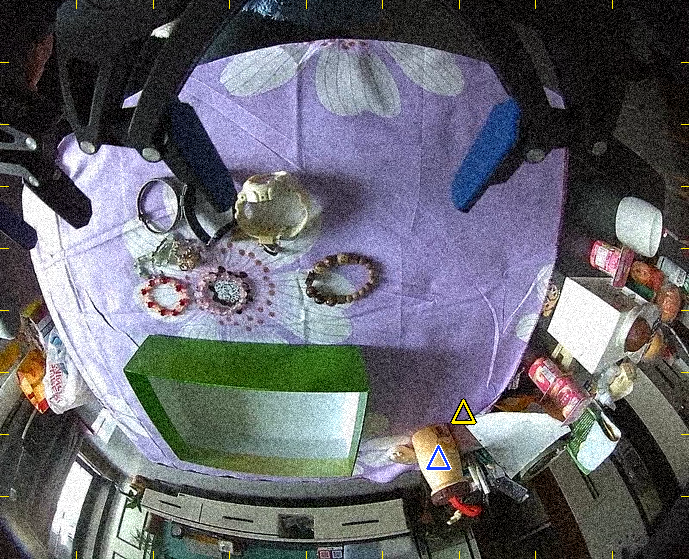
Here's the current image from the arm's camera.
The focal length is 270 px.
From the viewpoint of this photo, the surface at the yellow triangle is 384 millimeters away.
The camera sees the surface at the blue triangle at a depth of 334 millimeters.
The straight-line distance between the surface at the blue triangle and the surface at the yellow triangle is 92 millimeters.
